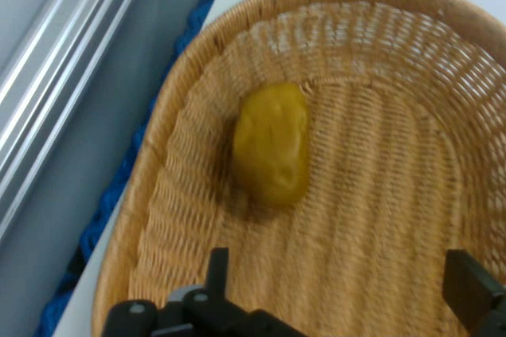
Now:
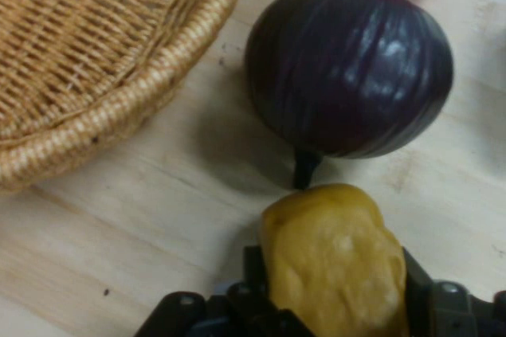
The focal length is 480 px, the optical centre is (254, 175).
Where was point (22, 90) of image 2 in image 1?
out of view
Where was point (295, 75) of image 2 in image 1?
out of view
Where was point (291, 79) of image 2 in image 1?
out of view
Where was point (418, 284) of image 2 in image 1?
on the gripper
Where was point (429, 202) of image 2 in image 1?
out of view
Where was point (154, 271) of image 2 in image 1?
out of view
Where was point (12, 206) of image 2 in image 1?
out of view
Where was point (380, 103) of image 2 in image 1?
out of view
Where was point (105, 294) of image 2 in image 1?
out of view
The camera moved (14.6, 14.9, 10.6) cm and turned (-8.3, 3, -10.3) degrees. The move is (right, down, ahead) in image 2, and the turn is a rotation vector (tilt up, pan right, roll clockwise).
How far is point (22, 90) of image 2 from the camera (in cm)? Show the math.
Same point in image 1: out of view, so can't triangulate
Depth by eye ≈ 23.2 cm
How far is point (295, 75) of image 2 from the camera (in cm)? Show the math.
Same point in image 1: out of view, so can't triangulate
Depth by eye ≈ 17.0 cm
